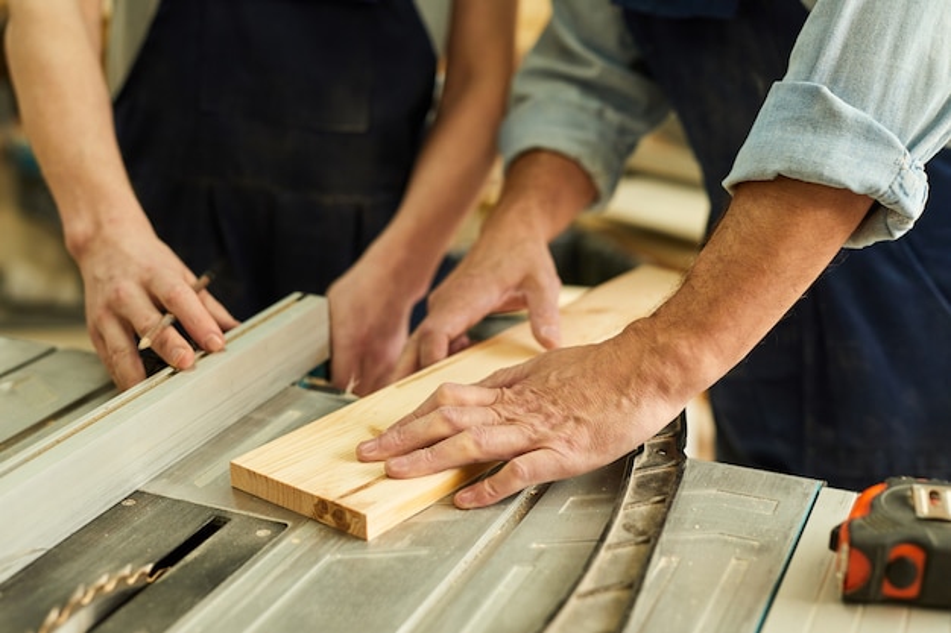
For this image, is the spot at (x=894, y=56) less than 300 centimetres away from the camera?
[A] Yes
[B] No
A

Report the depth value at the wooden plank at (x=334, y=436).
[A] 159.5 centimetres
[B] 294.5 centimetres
A

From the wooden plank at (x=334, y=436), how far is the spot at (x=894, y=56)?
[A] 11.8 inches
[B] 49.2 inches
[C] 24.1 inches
C

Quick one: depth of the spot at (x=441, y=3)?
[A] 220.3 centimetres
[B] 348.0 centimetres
A

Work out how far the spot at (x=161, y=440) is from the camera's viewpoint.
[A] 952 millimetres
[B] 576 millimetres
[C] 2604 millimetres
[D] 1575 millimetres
D

